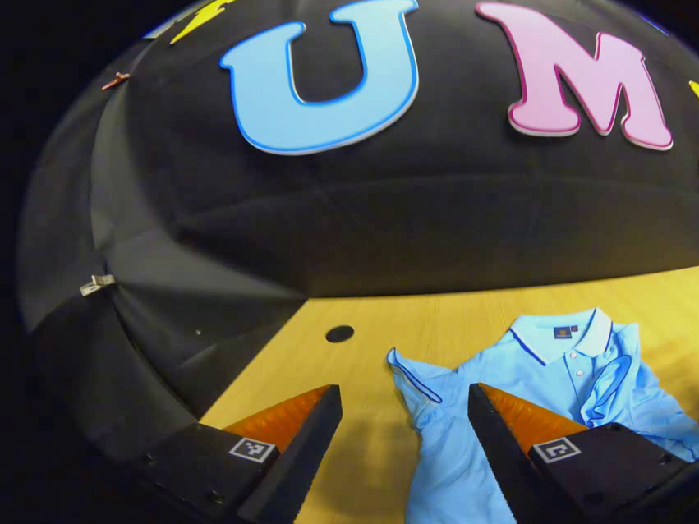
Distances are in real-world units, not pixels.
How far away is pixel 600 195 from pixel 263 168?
0.55 m

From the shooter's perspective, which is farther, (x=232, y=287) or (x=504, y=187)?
(x=232, y=287)

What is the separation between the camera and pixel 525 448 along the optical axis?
2.20 inches

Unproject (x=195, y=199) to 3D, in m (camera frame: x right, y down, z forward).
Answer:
(-0.314, -0.140, 0.448)

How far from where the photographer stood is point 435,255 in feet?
1.35

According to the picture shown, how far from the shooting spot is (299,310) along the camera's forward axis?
547 millimetres

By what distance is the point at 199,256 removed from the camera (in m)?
0.51

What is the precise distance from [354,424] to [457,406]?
0.409 ft

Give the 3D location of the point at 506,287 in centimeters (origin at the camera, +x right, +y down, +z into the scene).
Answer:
(28.7, 5.2, 42.0)

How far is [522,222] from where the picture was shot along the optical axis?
0.34m

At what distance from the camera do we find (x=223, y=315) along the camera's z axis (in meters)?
0.54

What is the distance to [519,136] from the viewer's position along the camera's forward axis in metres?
0.27

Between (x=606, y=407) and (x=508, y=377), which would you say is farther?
(x=508, y=377)

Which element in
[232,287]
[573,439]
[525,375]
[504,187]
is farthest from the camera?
[232,287]

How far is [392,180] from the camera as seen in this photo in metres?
0.36

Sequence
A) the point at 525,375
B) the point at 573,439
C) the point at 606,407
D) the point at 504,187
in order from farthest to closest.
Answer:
the point at 504,187, the point at 525,375, the point at 606,407, the point at 573,439

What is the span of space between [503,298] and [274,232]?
43.7cm

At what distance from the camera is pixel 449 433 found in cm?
19.7

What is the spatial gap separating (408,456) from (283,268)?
1.362 feet

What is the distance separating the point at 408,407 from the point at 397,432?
0.123 feet

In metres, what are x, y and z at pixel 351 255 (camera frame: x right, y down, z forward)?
(0.002, -0.014, 0.453)

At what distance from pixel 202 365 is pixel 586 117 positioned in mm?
938

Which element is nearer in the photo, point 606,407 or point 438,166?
point 606,407
